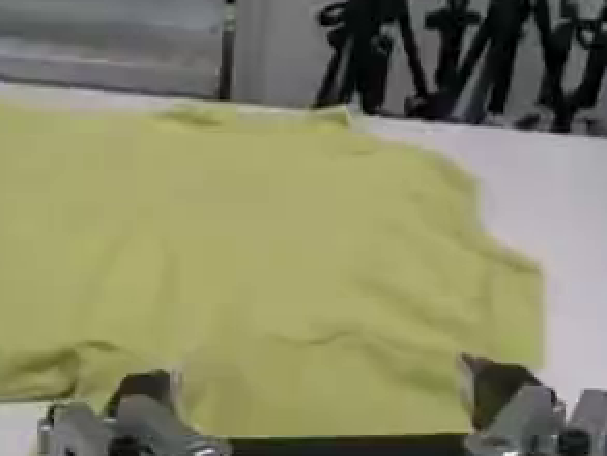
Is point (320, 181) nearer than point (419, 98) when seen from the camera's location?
Yes

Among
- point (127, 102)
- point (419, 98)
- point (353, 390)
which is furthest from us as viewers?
point (419, 98)

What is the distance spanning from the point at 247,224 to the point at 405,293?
0.120 meters

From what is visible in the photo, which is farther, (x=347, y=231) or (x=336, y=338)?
(x=347, y=231)

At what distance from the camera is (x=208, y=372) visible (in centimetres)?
29.9

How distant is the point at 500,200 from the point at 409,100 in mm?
788

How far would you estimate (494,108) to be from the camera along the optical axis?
53.39 inches

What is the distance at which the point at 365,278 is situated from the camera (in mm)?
393

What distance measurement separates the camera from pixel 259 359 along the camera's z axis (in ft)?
1.019

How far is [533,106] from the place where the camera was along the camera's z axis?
144.8cm

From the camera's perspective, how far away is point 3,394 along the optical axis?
27.5 centimetres

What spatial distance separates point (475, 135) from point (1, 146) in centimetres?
44.8

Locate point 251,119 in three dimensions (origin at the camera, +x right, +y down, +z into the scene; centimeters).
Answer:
(-5.0, -10.4, 65.9)

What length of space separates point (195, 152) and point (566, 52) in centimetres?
107.0

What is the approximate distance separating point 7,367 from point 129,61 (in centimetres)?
94.8

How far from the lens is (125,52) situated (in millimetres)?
1206

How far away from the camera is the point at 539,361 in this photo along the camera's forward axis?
333 mm

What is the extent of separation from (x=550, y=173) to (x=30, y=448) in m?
0.502

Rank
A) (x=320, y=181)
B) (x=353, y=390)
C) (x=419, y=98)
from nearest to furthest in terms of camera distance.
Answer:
(x=353, y=390) < (x=320, y=181) < (x=419, y=98)

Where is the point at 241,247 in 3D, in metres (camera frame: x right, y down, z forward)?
(-0.037, 0.012, 0.414)

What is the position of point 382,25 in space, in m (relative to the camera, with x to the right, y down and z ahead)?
(0.130, -0.334, 1.137)

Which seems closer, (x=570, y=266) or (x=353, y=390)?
(x=353, y=390)

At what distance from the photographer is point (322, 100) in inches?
57.17
